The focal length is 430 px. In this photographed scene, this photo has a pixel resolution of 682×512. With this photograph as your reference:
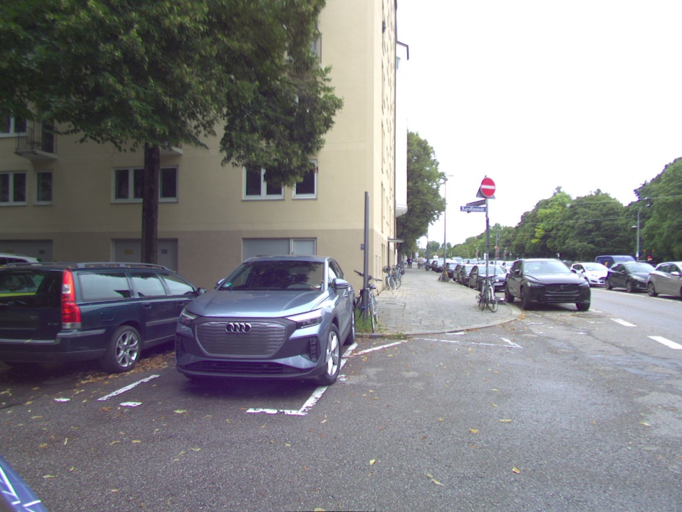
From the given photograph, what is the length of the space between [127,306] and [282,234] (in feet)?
32.8

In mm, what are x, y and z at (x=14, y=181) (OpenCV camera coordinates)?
(-13641, -3008, 17547)

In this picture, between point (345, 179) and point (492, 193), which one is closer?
point (492, 193)

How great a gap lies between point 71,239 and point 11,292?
13.8 metres

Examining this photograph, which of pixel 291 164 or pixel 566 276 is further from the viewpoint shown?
pixel 566 276

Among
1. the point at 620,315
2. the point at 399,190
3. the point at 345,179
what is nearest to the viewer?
the point at 620,315

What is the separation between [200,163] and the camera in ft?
53.0

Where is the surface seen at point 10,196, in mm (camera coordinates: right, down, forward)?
(-13759, -2429, 17500)

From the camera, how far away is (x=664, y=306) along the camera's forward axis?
46.1 ft

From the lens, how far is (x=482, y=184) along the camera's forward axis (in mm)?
13119

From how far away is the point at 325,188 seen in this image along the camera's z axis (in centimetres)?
1543

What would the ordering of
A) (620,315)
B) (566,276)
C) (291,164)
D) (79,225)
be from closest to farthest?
(291,164), (620,315), (566,276), (79,225)

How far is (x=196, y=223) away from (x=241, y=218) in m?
1.83

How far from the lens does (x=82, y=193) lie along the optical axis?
16947mm

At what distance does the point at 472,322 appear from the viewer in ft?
33.9

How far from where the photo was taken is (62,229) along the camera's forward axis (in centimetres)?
1705

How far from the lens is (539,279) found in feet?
43.1

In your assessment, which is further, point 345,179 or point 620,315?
point 345,179

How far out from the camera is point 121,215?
1666 centimetres

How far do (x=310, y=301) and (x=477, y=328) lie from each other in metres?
5.88

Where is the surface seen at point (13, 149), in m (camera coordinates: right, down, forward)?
(-13.63, -4.30, 17.51)

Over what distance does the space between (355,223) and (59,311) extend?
1115 cm

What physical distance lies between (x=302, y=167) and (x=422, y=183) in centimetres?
4183
